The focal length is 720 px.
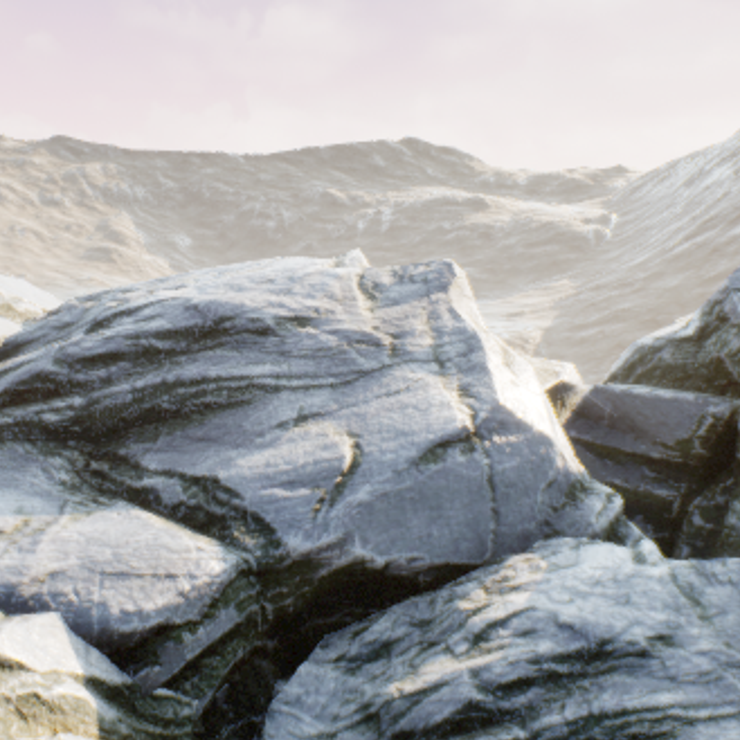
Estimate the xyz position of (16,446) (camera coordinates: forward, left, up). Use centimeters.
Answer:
(1394, 710, -151)

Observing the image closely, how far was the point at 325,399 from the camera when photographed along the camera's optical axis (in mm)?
13755

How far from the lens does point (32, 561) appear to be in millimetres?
9940

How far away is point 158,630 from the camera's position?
9134mm

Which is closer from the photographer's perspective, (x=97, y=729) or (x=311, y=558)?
(x=97, y=729)

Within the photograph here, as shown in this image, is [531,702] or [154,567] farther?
[154,567]

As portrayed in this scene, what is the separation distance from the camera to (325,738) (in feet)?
31.2

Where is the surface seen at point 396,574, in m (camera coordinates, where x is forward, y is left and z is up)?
(11.08, -0.26, -2.80)

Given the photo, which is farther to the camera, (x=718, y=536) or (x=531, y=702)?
(x=718, y=536)

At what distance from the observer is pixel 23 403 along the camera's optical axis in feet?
48.9

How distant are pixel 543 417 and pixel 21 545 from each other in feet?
28.4

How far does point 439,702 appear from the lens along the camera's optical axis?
9.12m

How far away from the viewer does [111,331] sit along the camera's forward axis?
15684mm

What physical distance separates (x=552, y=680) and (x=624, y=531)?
14.1 ft

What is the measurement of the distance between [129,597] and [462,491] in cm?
512

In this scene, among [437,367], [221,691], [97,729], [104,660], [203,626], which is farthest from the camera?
[437,367]

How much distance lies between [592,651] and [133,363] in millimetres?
10127

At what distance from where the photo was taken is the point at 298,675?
1048 cm

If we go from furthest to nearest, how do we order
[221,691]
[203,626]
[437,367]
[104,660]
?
[437,367], [221,691], [203,626], [104,660]

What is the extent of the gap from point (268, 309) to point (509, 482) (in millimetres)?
6550

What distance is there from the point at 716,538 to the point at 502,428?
5.05 m

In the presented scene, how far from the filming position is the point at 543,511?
12.3 metres

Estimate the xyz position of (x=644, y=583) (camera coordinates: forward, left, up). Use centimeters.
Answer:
(1032, -333, -256)
